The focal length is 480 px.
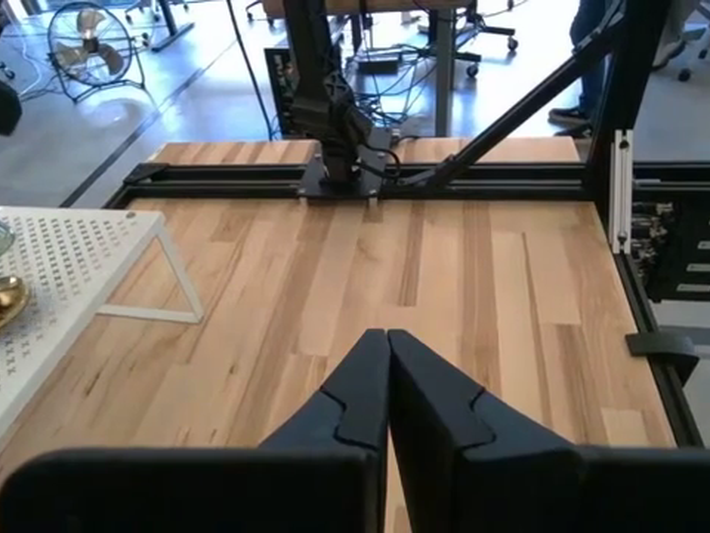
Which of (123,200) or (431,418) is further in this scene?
(123,200)

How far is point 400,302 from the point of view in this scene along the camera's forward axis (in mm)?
581

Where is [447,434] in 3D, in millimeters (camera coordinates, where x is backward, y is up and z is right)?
(-63, -22, 12)

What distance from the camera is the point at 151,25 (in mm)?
4601

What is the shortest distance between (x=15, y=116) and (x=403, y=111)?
2.455m

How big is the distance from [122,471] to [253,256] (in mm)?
653

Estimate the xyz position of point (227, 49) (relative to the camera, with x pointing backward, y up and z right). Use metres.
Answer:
(-4.234, 1.927, -1.142)

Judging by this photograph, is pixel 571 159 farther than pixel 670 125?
No

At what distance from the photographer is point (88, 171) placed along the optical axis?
9.186 ft

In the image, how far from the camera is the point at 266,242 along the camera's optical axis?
695 millimetres

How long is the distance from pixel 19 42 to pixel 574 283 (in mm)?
5876

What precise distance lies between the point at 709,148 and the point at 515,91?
1.117 m

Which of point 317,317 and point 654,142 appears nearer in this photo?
point 317,317

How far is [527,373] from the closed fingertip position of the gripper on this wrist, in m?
0.427

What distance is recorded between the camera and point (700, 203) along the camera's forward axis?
0.667 metres

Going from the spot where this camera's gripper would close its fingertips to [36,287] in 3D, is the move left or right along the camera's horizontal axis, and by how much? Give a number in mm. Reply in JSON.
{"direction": "left", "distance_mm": 295}

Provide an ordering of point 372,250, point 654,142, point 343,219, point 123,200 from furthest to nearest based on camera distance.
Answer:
1. point 654,142
2. point 123,200
3. point 343,219
4. point 372,250

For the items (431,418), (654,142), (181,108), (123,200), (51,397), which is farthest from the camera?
(181,108)

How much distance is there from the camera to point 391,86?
9.226ft

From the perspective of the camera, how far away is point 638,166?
703 millimetres

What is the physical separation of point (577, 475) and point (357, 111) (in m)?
0.697

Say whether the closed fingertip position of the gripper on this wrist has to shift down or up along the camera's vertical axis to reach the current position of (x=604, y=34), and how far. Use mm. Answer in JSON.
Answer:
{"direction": "up", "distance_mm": 286}

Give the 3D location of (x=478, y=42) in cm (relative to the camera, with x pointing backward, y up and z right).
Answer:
(-371.2, 172.7, 94.8)

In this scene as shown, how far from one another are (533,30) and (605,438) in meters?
4.102

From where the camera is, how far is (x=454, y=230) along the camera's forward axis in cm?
67.5

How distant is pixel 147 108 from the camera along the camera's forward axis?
342.1cm

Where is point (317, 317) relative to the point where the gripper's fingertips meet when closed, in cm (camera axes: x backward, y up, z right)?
(-46.7, -4.1, -5.4)
